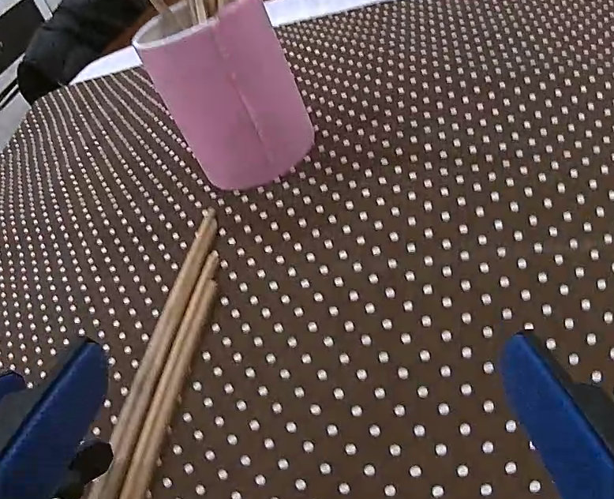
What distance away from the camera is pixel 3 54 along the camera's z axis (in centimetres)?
114.6

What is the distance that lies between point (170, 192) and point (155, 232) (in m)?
0.038

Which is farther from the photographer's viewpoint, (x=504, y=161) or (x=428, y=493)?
(x=504, y=161)

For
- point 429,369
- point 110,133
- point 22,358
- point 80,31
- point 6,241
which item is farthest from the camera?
point 80,31

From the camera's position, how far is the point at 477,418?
0.166 meters

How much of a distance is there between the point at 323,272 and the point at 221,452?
10.1cm

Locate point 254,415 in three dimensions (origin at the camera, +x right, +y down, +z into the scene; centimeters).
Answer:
(-2.2, 7.2, 20.0)

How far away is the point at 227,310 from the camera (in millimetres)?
245

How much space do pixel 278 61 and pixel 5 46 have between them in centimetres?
133.7

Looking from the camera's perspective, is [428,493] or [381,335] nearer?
[428,493]

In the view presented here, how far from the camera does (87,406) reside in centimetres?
9.5

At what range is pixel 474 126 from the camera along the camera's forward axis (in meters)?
0.269

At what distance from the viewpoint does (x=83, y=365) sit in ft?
0.316

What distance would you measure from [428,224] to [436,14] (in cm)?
24.8

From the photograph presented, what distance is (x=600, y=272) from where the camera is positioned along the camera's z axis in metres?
0.183

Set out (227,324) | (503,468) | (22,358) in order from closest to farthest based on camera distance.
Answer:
1. (503,468)
2. (227,324)
3. (22,358)

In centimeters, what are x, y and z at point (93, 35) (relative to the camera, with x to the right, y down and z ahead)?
(-38.5, -37.6, 75.3)

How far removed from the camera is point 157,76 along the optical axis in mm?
256

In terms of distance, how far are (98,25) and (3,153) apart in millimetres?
376

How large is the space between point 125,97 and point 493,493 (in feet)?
1.636

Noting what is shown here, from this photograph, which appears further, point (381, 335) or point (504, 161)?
point (504, 161)

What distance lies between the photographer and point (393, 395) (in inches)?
7.29

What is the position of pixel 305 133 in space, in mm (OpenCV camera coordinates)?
(-1, -73, 301)
